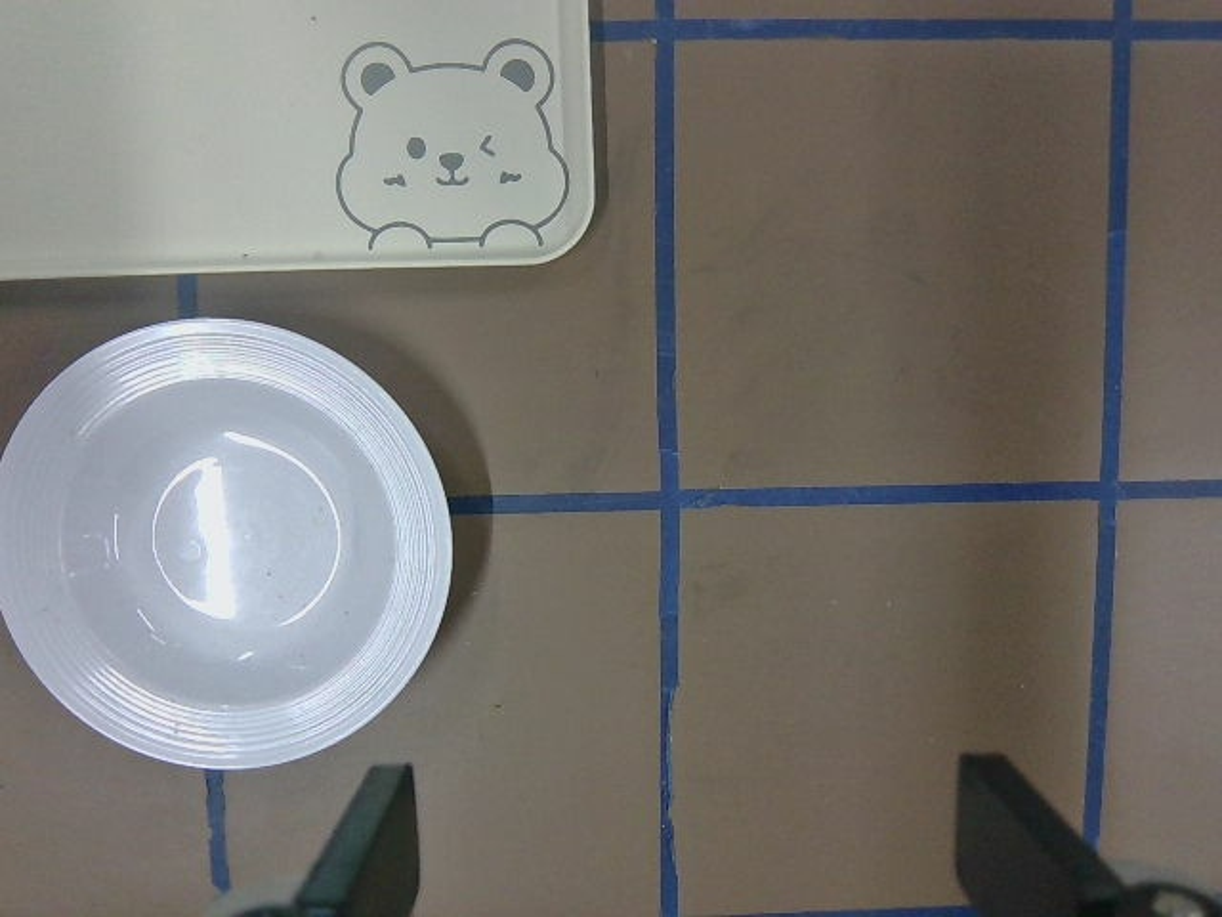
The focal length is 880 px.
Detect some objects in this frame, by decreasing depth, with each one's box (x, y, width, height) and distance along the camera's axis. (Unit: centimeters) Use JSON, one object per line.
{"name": "white plastic plate", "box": [0, 319, 451, 449], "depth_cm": 45.4}
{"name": "white plastic plate", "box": [0, 0, 594, 279], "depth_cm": 43.5}

